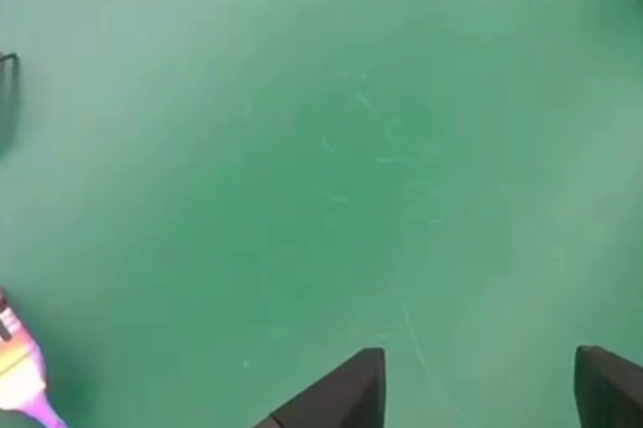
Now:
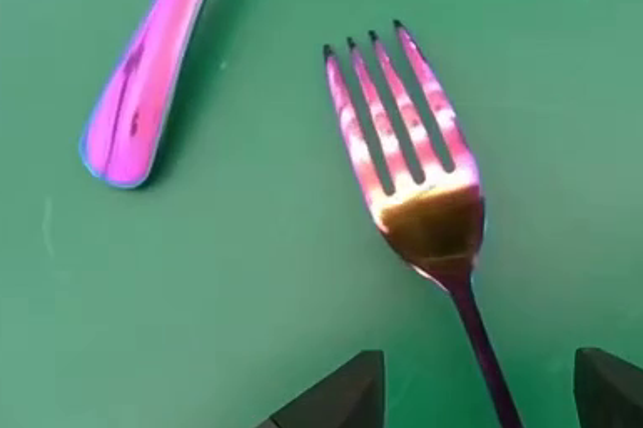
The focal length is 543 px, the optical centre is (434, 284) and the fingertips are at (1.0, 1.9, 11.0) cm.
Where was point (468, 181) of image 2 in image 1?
[25, 344]
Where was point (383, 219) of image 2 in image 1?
out of view
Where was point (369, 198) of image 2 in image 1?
out of view
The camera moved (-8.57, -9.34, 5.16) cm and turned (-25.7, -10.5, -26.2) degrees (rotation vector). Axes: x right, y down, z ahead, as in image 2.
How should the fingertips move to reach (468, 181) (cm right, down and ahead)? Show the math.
Match in image 1: (25, 344)
Lens distortion: small
Without the rotation = (25, 344) rotated by (25.7, 10.5, 26.2) degrees = (194, -65)
Shift in x = 194 - 468 = -274 px
Pixels from centre = 194 - 434 = -240 px
Depth = (focal length * move right - pixels from centre * move ahead) / shift = (543 * (-8.57) - (-240) * 5.16) / (-274) = (-4653.51 - (-1238.4)) / (-274) = -3415.11 / (-274) = 12.5 cm
Right of the camera = (x - centre x) * depth / focal length = (468 - 434) * 12.5 / 543 = 0.8 cm
Down from the camera = (y - centre y) * depth / focal length = (181 - 284) * 12.5 / 543 = -2.4 cm
Offset = (right, down, depth) - fingertips = (0.8, -2.4, 12.5) - (1.0, 1.9, 11.0) = (-0.2, -4.3, 1.5) cm
If I closed now, would that point be between the fingertips? no
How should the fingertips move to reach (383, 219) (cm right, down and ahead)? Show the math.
Match in image 1: out of view, so can't triangulate
Depth by eye ≈ 12.6 cm
Right of the camera = (x - centre x) * depth / focal length = (383 - 434) * 12.6 / 543 = -1.2 cm
Down from the camera = (y - centre y) * depth / focal length = (219 - 284) * 12.6 / 543 = -1.5 cm
Offset = (right, down, depth) - fingertips = (-1.2, -1.5, 12.6) - (1.0, 1.9, 11.0) = (-2.2, -3.4, 1.6) cm
If I closed now, would that point be between the fingertips? no
